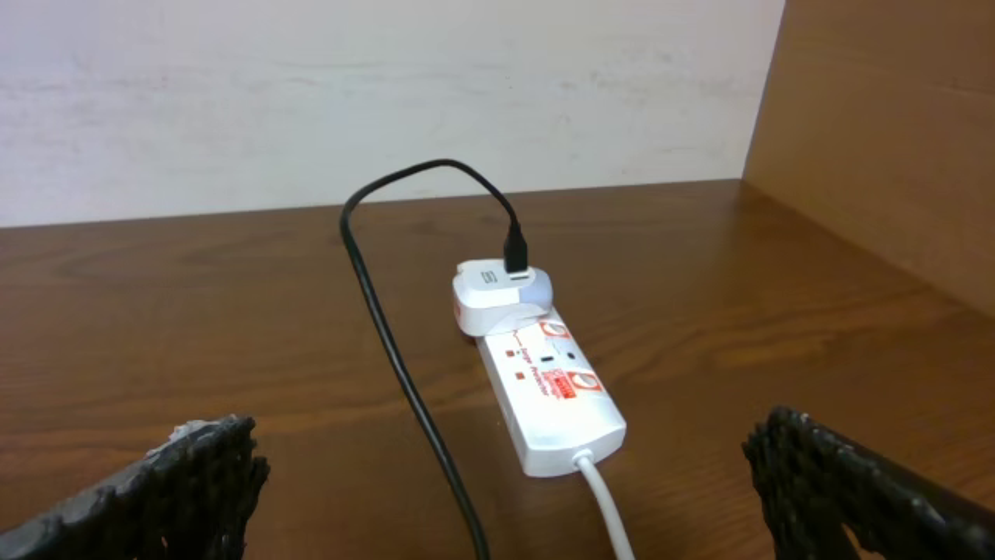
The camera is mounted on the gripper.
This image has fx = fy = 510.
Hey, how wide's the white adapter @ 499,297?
6.8 cm.
